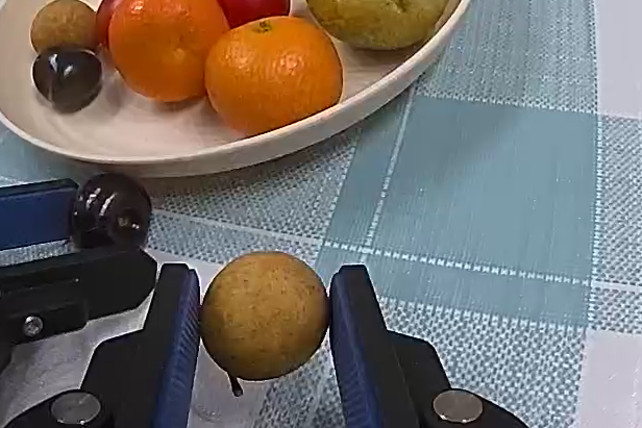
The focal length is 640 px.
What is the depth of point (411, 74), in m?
0.174
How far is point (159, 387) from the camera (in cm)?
8.4
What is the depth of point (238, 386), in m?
0.149
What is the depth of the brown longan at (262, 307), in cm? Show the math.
Actual size ≈ 2.4 cm
Opposite edges: (251, 254), (277, 378)
Size in pixels = √((277 − 251)² + (378 − 254)²) = 127 px
Depth = focal length × actual size ÷ size in pixels = 640 × 2.4 ÷ 127 = 12.1 cm
